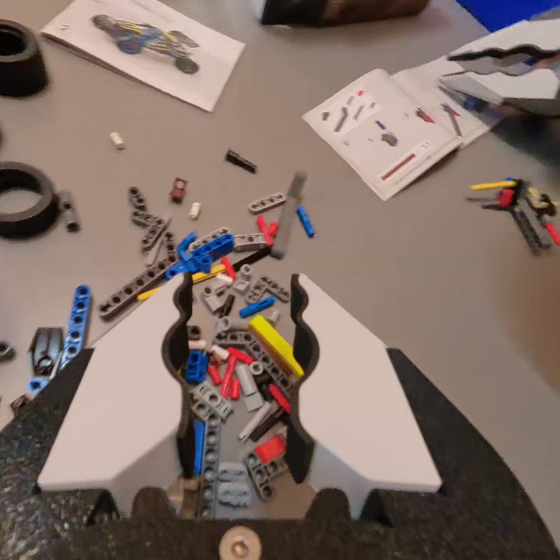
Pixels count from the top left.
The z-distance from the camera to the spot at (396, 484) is 6cm.
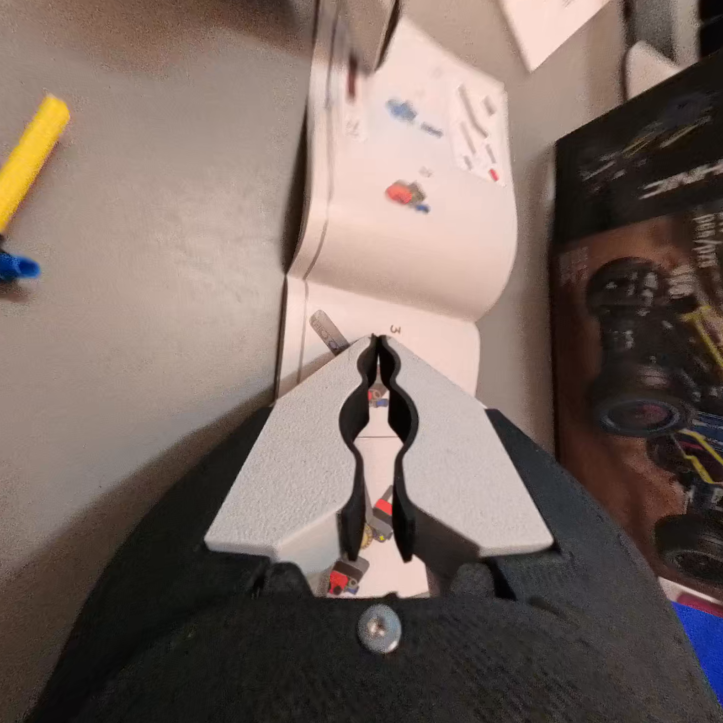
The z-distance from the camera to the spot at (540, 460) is 8cm.
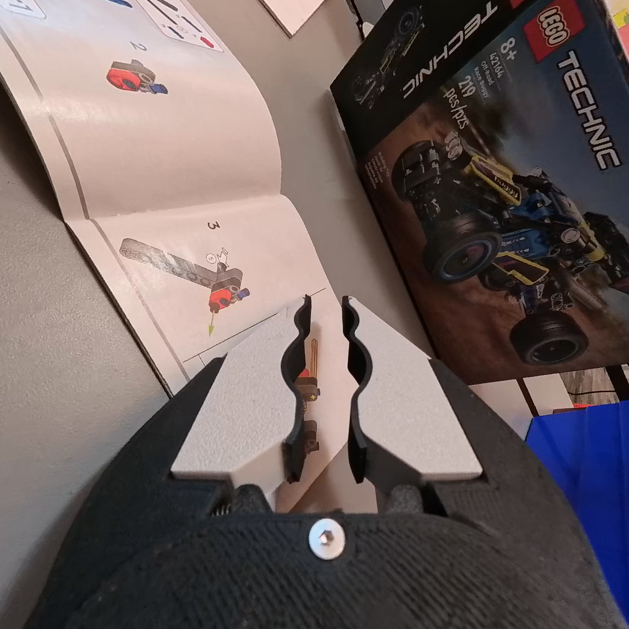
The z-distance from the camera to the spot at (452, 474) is 6cm.
